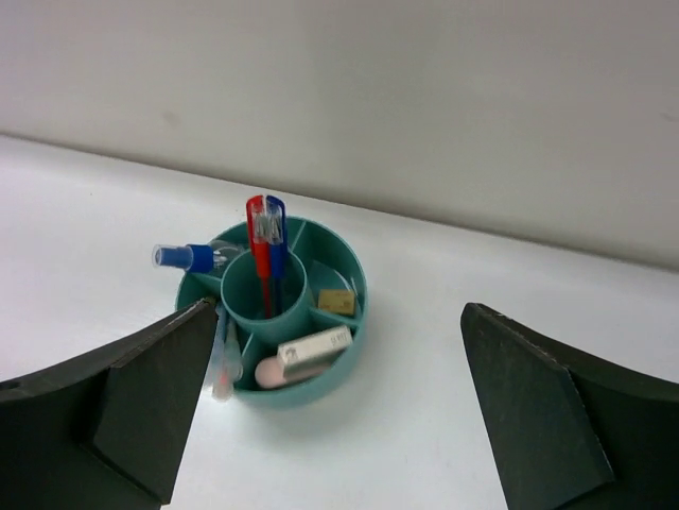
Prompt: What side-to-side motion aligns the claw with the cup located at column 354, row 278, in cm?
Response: For the cup located at column 354, row 278: 1.5cm right.

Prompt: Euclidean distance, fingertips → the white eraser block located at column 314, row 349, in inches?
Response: 6.1in in a straight line.

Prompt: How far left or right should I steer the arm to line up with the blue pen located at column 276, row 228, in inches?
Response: It comes to 1.6in left.

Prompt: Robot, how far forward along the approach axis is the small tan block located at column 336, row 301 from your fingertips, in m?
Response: Looks like 0.122m.

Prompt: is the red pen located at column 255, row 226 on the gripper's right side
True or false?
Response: False

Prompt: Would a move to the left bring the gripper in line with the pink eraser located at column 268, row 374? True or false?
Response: True

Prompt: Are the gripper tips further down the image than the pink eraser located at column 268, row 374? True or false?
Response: False.

